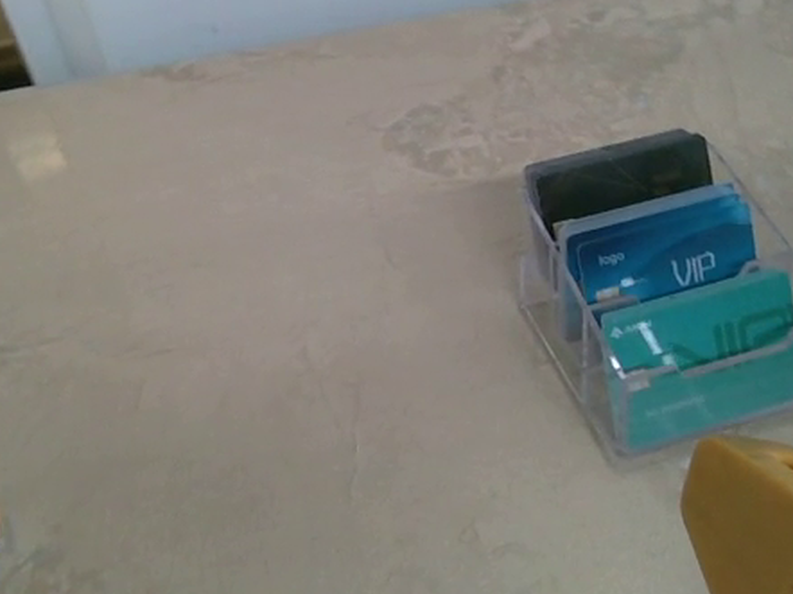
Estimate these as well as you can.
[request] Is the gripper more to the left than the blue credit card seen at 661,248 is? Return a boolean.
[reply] true
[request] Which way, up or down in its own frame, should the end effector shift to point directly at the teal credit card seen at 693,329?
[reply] You'd move down.
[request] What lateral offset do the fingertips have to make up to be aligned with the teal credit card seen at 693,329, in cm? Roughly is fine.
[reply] 15 cm to the right, roughly.
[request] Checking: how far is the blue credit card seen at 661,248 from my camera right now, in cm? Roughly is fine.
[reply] About 31 cm from the camera.
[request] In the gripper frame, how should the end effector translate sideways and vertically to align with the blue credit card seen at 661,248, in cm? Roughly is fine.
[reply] You'd move 15 cm to the right and 8 cm down.
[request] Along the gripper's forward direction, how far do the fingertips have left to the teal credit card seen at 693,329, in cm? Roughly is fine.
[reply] Roughly 18 cm ahead of the tips.
